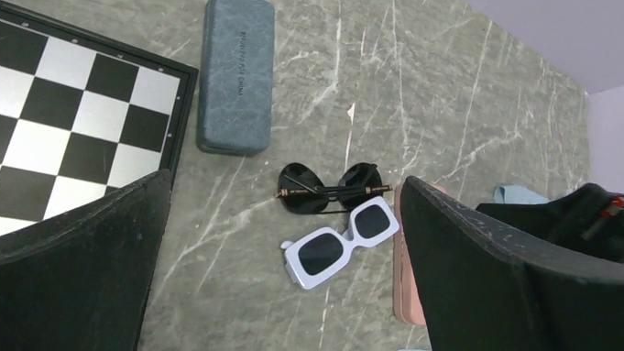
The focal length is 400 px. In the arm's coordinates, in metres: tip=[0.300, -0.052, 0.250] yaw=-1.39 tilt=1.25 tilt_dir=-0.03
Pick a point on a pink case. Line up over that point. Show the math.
Pink case: at (408, 309)
Where the gripper would land: (147, 220)
Offset right in the image ≈ 0.302 m
Offset up in the image ≈ -0.087 m
Image right, in the arm's axes = (cos(yaw), sin(yaw)) = (cos(-1.39), sin(-1.39)) = (0.180, -0.984)
Image up, in the arm's axes = (-sin(yaw), cos(yaw)) = (0.984, 0.180)
Move = offset right × image right + offset up × image up = 0.302 × (0.180, -0.984) + (-0.087) × (0.984, 0.180) = (-0.031, -0.313) m
New position = tip + move = (0.300, -0.052) + (-0.031, -0.313) = (0.269, -0.365) m
Distance to move = √((-0.031)² + (-0.313)²) = 0.315 m
Lined up before the move (within 0.02 m)? 0.315 ≥ 0.02, so no
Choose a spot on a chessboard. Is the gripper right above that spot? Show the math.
Chessboard: at (51, 107)
Where the gripper would land: (147, 220)
Offset right in the image ≈ -0.085 m
Offset up in the image ≈ 0.080 m
Image right, in the arm's axes = (cos(yaw), sin(yaw)) = (cos(-1.39), sin(-1.39)) = (0.180, -0.984)
Image up, in the arm's axes = (-sin(yaw), cos(yaw)) = (0.984, 0.180)
Move = offset right × image right + offset up × image up = -0.085 × (0.180, -0.984) + 0.080 × (0.984, 0.180) = (0.063, 0.098) m
New position = tip + move = (0.300, -0.052) + (0.063, 0.098) = (0.363, 0.046) m
Distance to move = √(0.063² + 0.098²) = 0.117 m
Lined up (within 0.02 m)? 0.117 ≥ 0.02, so no
